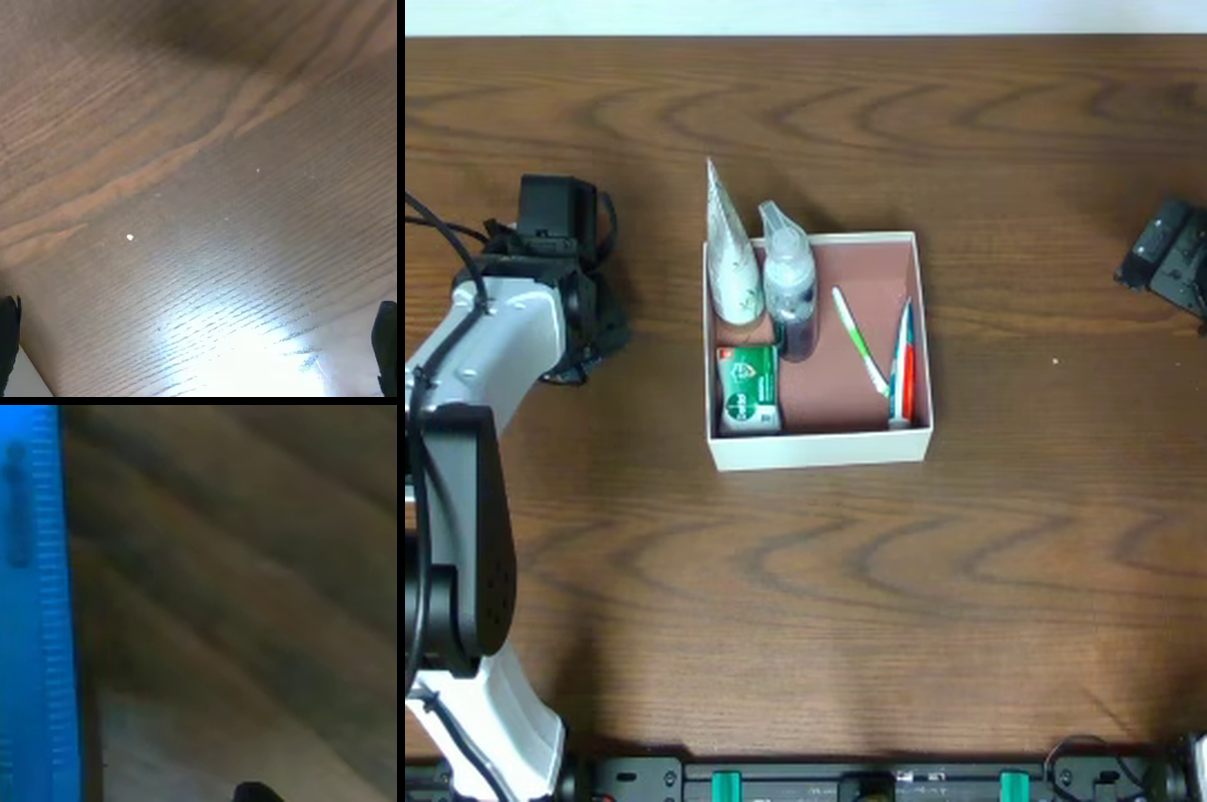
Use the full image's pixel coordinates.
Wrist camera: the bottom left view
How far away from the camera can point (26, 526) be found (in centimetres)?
9.4

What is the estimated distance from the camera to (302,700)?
0.117 meters

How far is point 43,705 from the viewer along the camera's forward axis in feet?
0.313

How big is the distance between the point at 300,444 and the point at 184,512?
18 mm

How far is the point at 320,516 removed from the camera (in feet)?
0.371

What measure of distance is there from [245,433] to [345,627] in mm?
29

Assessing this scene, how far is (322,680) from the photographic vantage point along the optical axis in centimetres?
11.6

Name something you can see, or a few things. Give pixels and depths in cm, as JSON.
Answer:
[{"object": "blue razor", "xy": [18, 516], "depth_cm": 9.4}]

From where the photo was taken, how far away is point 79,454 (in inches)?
4.24

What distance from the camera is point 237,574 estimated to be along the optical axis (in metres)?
0.113

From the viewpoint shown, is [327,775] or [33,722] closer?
[33,722]

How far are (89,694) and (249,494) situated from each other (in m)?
0.035

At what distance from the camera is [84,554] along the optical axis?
0.110 m

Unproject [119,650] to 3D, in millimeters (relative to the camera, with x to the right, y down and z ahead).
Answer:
(-11, 6, 112)

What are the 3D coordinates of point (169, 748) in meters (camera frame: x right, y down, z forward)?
(-0.004, 0.020, 0.116)
